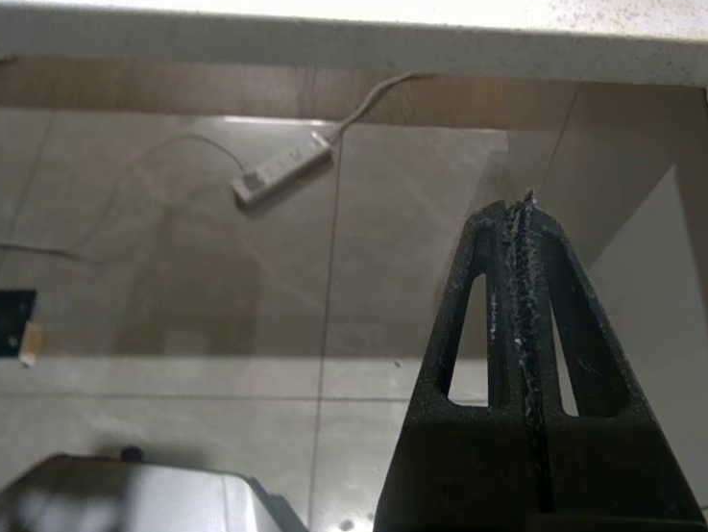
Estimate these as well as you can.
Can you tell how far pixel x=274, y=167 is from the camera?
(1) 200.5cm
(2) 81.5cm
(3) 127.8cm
(3) 127.8cm
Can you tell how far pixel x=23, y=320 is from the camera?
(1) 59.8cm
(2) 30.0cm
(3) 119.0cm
(3) 119.0cm
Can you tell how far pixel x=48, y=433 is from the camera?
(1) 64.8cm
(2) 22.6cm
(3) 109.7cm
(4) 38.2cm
(3) 109.7cm
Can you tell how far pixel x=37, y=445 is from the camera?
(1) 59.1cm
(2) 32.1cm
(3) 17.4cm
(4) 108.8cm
(4) 108.8cm
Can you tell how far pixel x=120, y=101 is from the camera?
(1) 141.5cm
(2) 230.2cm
(1) 141.5cm
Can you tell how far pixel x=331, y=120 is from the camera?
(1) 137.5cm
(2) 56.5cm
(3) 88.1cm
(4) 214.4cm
(1) 137.5cm
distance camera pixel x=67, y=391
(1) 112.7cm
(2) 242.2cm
(1) 112.7cm
